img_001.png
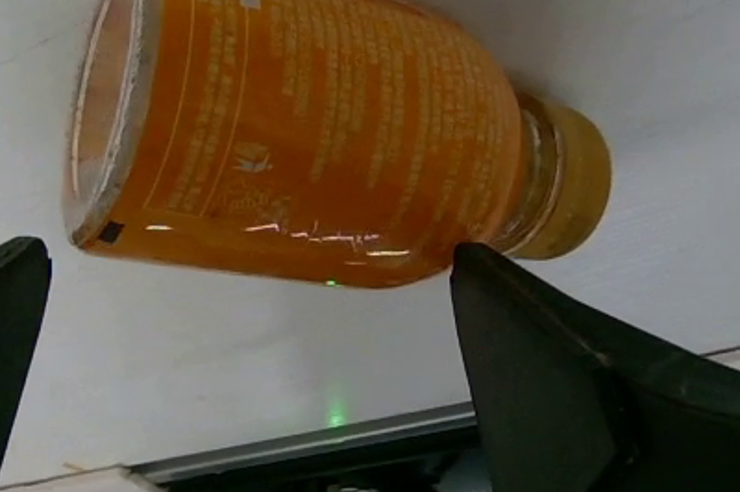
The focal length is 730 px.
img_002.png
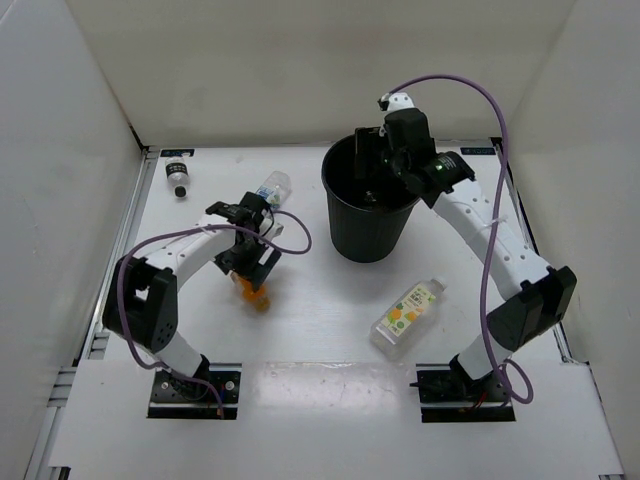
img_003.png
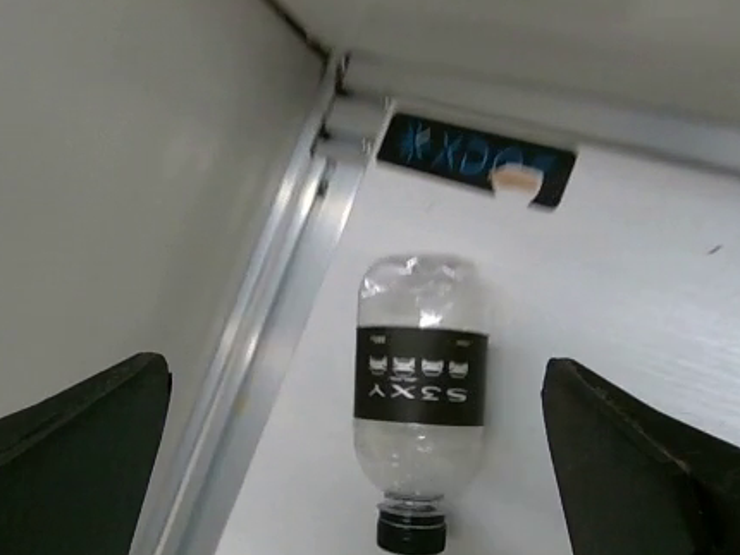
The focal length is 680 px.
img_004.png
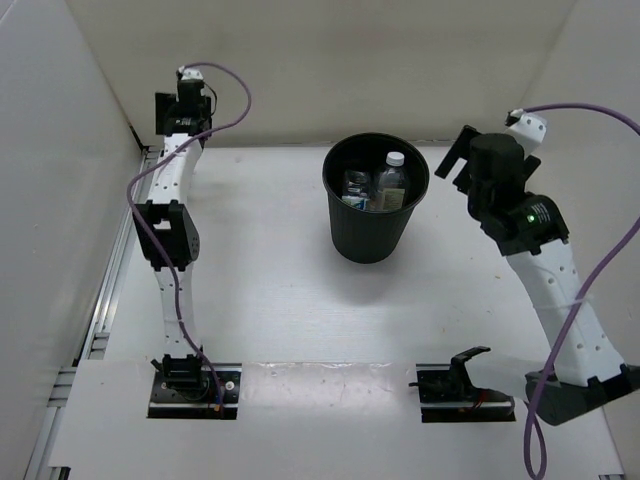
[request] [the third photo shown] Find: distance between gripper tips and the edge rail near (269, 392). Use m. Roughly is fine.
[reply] about 0.27 metres
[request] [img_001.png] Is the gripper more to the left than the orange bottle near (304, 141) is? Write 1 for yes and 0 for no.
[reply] 1
